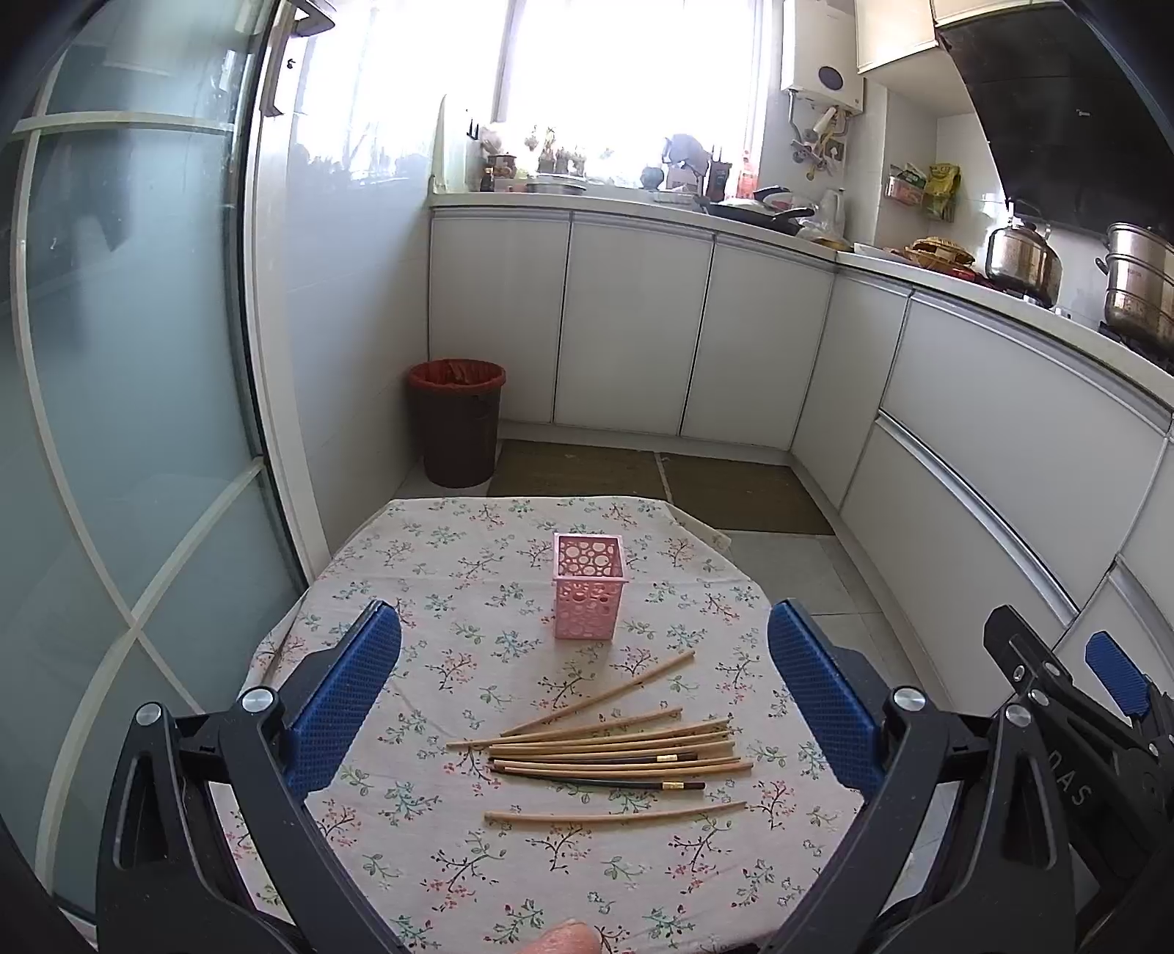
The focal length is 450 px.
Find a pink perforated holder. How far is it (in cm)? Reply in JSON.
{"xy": [588, 561], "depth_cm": 52.5}
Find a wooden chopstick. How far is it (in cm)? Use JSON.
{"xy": [679, 660], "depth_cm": 48.3}
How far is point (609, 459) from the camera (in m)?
1.426
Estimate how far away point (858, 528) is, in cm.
102.5
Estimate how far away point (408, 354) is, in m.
1.130
